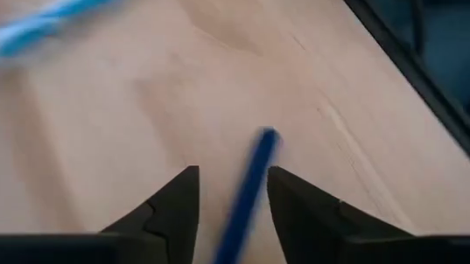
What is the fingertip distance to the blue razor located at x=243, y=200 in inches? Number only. 1
